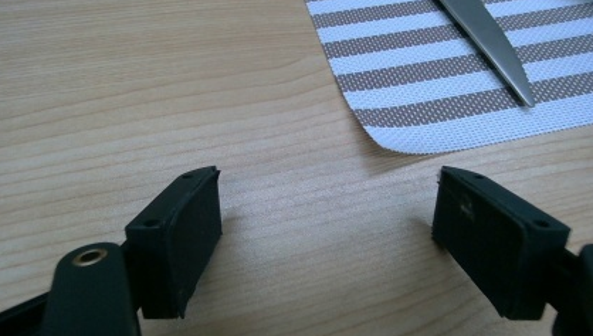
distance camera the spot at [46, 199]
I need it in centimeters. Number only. 11.1
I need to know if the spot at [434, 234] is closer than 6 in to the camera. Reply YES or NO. YES
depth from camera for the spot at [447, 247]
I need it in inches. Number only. 3.6
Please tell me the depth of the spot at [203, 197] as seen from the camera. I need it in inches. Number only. 3.2
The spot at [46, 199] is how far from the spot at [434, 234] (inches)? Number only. 5.4
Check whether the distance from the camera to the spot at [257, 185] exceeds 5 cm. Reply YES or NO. YES
